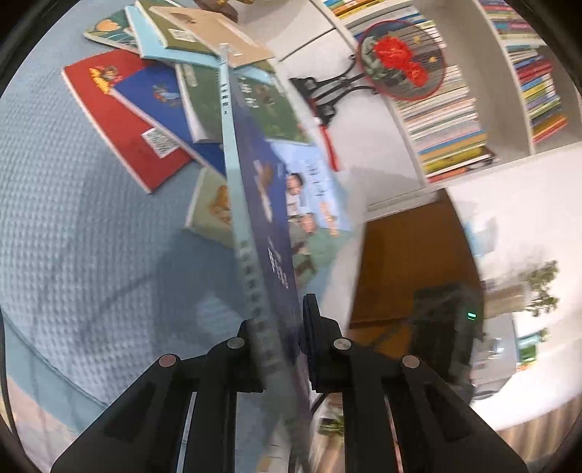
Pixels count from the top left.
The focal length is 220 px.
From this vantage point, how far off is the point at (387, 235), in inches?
21.6

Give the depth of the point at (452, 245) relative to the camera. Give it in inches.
14.7

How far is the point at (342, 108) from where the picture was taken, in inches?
18.6

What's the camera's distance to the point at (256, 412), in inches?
6.4

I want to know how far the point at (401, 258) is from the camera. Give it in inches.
18.0

